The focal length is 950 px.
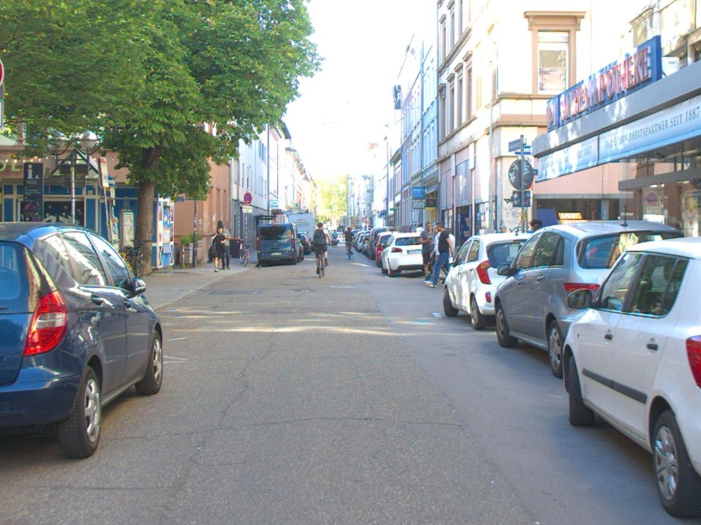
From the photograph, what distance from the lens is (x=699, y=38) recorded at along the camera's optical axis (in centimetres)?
1466

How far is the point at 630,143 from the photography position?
13.6m

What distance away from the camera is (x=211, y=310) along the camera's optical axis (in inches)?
732

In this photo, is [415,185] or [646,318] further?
[415,185]

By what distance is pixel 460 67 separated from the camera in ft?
138

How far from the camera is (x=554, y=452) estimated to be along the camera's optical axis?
6.70 m

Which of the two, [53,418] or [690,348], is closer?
[690,348]

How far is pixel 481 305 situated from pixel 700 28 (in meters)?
5.37

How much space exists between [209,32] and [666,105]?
17.9 metres

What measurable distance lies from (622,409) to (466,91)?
36145mm

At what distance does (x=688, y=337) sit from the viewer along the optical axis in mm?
5160

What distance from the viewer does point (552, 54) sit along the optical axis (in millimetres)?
35439

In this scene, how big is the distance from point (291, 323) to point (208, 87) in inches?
513

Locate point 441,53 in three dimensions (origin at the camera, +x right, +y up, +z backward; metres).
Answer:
(4.85, 10.63, -50.18)

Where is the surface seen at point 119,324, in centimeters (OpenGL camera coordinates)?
(-177, -45, -730)

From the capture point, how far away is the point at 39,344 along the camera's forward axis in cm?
586

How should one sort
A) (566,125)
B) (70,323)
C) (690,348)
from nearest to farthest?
(690,348) < (70,323) < (566,125)

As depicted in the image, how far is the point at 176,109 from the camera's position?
27522 millimetres

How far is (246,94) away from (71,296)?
21.3m

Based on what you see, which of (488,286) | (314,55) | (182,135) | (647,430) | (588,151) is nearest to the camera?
(647,430)

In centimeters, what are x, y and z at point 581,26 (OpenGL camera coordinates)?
(793, 775, -3233)

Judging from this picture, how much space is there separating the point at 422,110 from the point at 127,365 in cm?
5486

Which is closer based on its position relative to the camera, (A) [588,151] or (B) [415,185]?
(A) [588,151]
